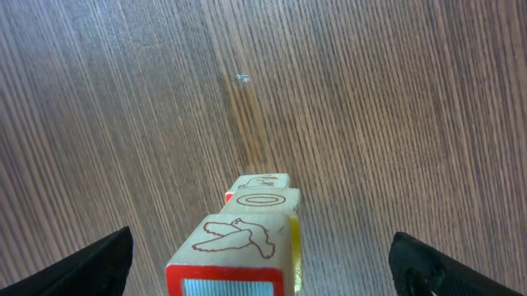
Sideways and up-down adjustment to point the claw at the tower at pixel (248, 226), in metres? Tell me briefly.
You'd go 0.004 m to the left and 0.016 m up.
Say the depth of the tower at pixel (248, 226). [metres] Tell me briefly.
I'd estimate 0.081 m.
